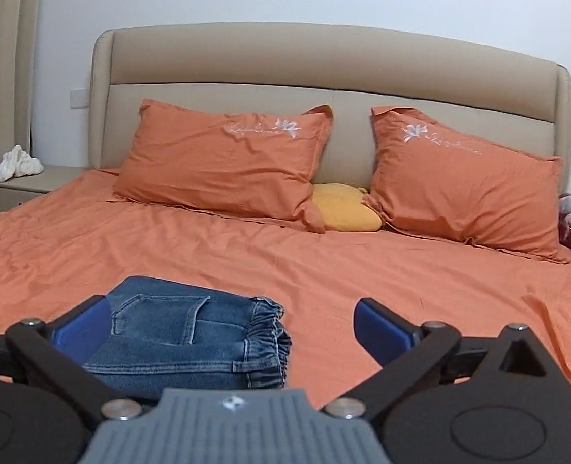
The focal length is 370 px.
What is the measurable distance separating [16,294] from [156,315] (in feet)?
1.001

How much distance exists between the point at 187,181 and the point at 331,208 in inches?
16.81

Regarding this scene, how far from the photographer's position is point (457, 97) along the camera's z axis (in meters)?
1.182

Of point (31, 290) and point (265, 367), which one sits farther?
point (31, 290)

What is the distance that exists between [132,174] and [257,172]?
0.411 metres

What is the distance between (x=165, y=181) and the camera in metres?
1.084

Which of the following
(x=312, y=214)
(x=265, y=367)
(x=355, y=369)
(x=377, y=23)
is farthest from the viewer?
(x=377, y=23)

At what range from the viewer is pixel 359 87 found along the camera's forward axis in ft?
4.004

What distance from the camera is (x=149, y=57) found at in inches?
50.23

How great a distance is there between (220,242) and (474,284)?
607 mm

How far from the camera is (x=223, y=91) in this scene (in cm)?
126.7

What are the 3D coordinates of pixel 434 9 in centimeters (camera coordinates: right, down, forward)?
(57.8, -79.9, 114.9)

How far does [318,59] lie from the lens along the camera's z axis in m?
1.198

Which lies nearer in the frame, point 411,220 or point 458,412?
point 458,412

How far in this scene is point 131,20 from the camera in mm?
1297

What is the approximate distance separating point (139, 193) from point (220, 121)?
0.342 meters

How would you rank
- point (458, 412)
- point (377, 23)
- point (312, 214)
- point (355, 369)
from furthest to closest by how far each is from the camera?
point (377, 23) > point (312, 214) > point (355, 369) > point (458, 412)

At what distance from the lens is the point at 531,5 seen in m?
1.072

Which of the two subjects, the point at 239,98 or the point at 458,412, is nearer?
the point at 458,412

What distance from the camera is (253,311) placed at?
20.81 inches

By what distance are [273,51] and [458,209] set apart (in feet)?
2.627

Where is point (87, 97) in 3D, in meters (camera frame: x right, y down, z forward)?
(-0.868, -0.596, 1.436)

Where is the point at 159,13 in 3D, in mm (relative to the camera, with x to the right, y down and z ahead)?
(-485, -879, 1277)
